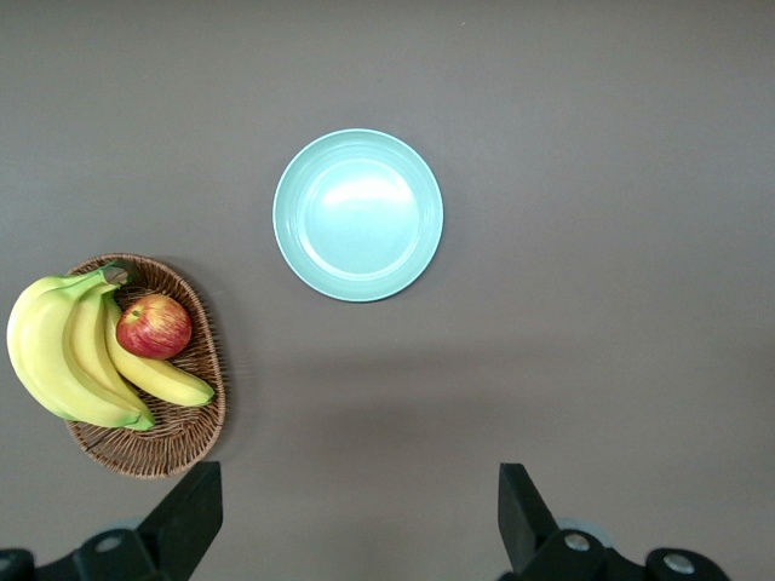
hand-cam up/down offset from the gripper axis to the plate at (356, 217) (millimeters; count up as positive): 121
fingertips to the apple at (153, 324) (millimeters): 429
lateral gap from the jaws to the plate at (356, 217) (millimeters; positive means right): -32
